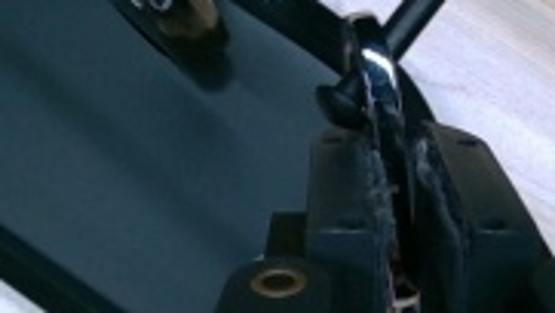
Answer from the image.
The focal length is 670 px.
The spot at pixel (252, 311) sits 2.8 inches from the camera.
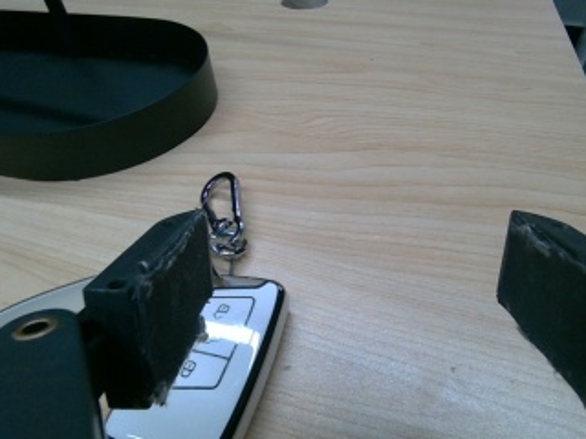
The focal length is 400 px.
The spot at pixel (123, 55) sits 13.1 inches from the camera.
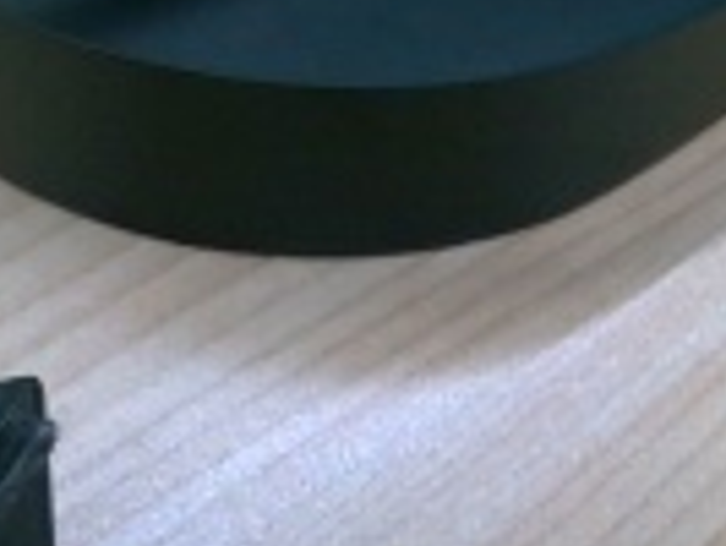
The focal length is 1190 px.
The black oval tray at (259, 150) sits 5.5 inches from the camera.
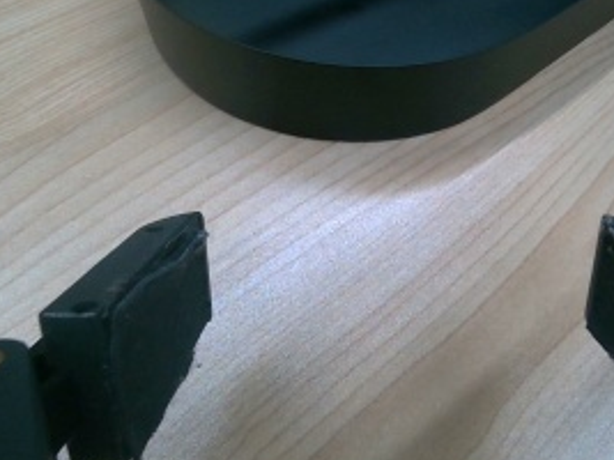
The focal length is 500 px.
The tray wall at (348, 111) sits 5.5 inches from the camera.
